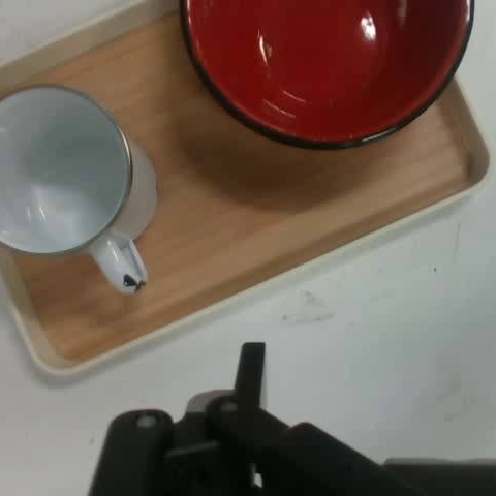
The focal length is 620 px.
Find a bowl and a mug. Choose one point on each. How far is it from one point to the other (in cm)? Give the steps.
Bowl: pixel (328, 61), depth ~ 39.8 cm
Mug: pixel (48, 172), depth ~ 32.8 cm
Gap across the image ~ 16.9 cm
Depth gap = 39.8 - 32.8 = 7.0 cm
Total distance = sqrt(gap across the image**2 + depth gap**2) = sqrt(16.9**2 + 7.0**2) = 18.3 cm
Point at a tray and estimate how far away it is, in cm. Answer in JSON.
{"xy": [275, 226], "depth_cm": 39.7}
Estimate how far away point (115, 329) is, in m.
0.39
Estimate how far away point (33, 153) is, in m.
0.32
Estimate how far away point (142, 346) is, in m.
0.39
